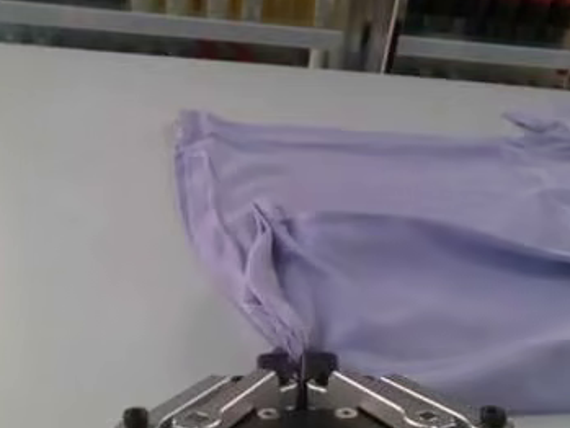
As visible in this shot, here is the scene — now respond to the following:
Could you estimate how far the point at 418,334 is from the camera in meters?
0.280

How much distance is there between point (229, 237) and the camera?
0.306 metres

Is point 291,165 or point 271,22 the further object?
point 271,22

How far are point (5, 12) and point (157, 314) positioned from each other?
0.948 m

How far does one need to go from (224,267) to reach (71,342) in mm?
86

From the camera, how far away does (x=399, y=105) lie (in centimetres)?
55.8

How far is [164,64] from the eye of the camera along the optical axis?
0.560 metres

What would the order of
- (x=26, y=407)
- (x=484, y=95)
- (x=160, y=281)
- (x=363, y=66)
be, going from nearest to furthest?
(x=26, y=407)
(x=160, y=281)
(x=484, y=95)
(x=363, y=66)

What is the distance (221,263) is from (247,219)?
1.82 inches

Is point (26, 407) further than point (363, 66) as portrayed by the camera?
No

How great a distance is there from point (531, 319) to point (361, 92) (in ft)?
1.122

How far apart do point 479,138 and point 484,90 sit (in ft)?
0.513

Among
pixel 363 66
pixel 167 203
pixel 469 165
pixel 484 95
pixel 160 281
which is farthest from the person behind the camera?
pixel 363 66

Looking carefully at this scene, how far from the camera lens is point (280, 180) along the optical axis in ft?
1.260

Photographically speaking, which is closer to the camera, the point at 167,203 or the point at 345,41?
the point at 167,203

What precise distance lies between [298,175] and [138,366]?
20.1 centimetres

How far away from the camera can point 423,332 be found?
280mm

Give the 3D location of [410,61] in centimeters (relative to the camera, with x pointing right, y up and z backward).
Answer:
(32.1, 39.1, -139.6)

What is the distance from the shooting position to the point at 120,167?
1.234ft

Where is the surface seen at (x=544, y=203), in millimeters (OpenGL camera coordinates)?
(191, 8, -400)

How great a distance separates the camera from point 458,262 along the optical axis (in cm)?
32.6

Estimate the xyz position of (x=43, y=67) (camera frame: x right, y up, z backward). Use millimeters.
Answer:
(-233, 140, -510)

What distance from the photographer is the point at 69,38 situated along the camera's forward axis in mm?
1229
